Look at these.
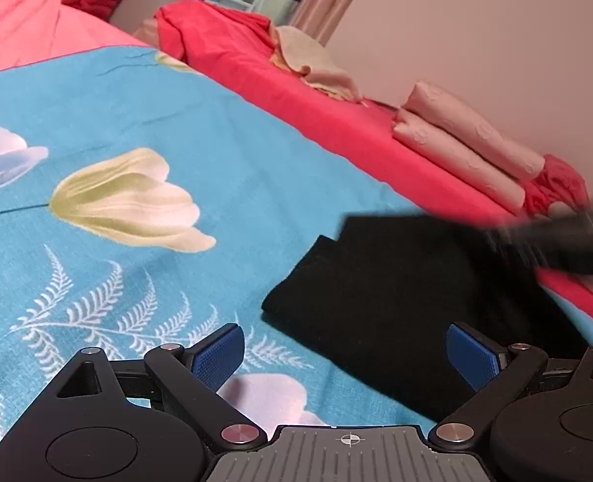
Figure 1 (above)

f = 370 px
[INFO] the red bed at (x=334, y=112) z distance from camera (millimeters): 895
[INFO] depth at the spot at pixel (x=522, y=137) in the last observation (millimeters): 1276
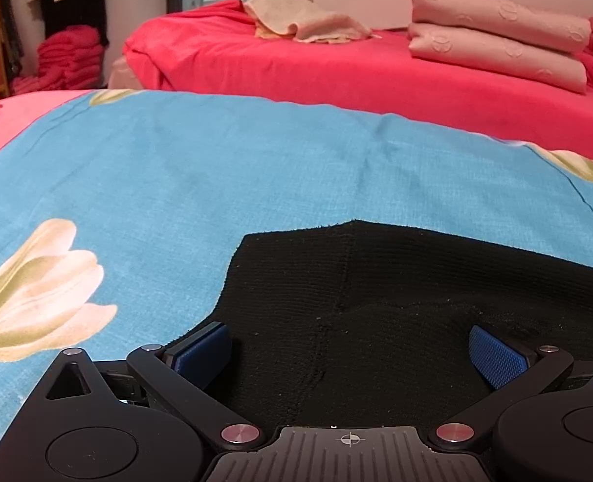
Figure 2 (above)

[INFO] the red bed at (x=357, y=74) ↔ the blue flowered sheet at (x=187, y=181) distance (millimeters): 558
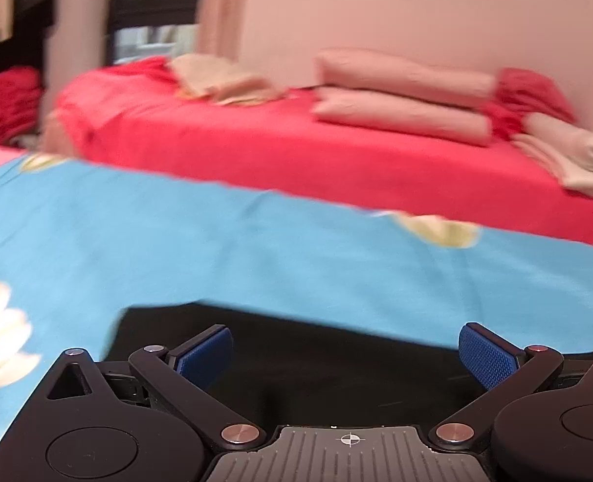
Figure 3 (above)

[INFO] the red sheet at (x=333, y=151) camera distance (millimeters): 780
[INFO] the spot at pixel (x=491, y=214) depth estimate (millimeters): 759
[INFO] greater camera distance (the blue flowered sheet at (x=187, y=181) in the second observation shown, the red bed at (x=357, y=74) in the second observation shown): red bed
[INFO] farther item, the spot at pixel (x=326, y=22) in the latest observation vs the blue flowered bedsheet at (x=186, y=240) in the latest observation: spot at pixel (x=326, y=22) in the latest observation
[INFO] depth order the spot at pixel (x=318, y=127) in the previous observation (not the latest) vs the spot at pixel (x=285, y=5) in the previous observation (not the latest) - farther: spot at pixel (x=285, y=5) in the previous observation (not the latest)
